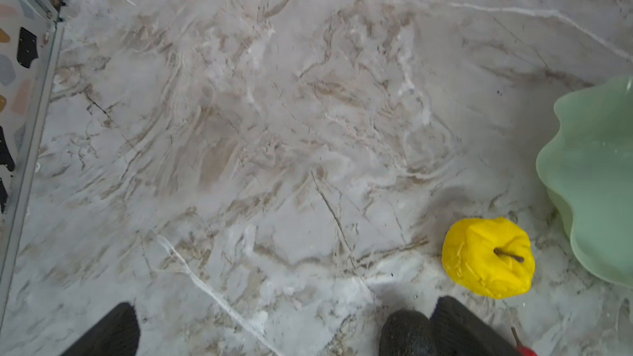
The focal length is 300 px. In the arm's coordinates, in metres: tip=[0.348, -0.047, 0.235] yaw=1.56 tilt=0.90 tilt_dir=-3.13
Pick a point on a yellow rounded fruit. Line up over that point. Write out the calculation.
Yellow rounded fruit: at (489, 262)
Spot straight below the gripper: (290, 301)
Offset right in the picture ≈ 0.164 m
Offset up in the picture ≈ 0.027 m
Picture right, in the arm's axes = (cos(yaw), sin(yaw)) = (cos(1.56), sin(1.56)) = (0.011, 1.000)
Picture up, in the arm's axes = (-sin(yaw), cos(yaw)) = (-1.000, 0.011)
Move = offset right × picture right + offset up × picture up = 0.164 × (0.011, 1.000) + 0.027 × (-1.000, 0.011) = (-0.025, 0.164) m
Goal = tip + move = (0.348, -0.047) + (-0.025, 0.164) = (0.323, 0.117) m
Length of the move = √((-0.025)² + 0.164²) = 0.166 m
Lined up to begin with (within 0.02 m)? 0.166 ≥ 0.02, so no
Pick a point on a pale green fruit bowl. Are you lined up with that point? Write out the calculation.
Pale green fruit bowl: at (630, 163)
Spot straight below the gripper: (290, 301)
Offset right in the picture ≈ 0.375 m
Offset up in the picture ≈ 0.124 m
Picture right, in the arm's axes = (cos(yaw), sin(yaw)) = (cos(1.56), sin(1.56)) = (0.011, 1.000)
Picture up, in the arm's axes = (-sin(yaw), cos(yaw)) = (-1.000, 0.011)
Move = offset right × picture right + offset up × picture up = 0.375 × (0.011, 1.000) + 0.124 × (-1.000, 0.011) = (-0.120, 0.376) m
Goal = tip + move = (0.348, -0.047) + (-0.120, 0.376) = (0.228, 0.329) m
Length of the move = √((-0.120)² + 0.376²) = 0.395 m
Lined up (within 0.02 m)? 0.395 ≥ 0.02, so no
